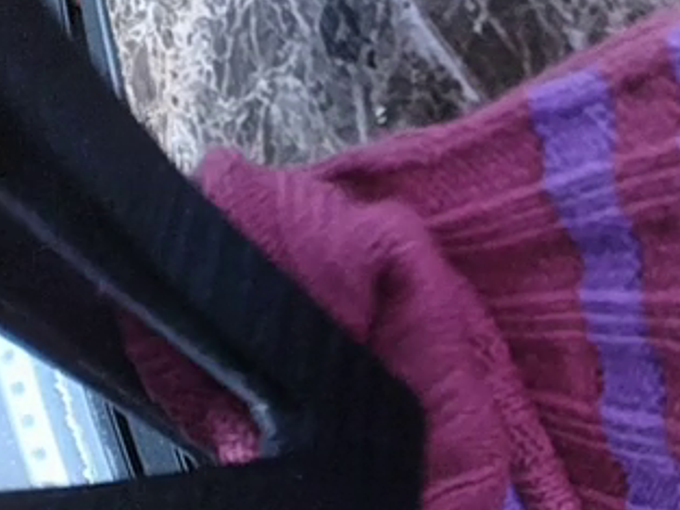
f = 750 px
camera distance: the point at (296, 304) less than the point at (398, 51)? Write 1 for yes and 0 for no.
1
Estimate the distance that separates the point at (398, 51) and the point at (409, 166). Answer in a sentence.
I'd say 0.021 metres.
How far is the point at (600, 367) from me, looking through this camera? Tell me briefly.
Somewhere near 0.071 metres.
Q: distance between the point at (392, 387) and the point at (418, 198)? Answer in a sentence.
I get 0.024 metres.
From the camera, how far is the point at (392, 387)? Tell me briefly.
Maybe 0.071 metres.
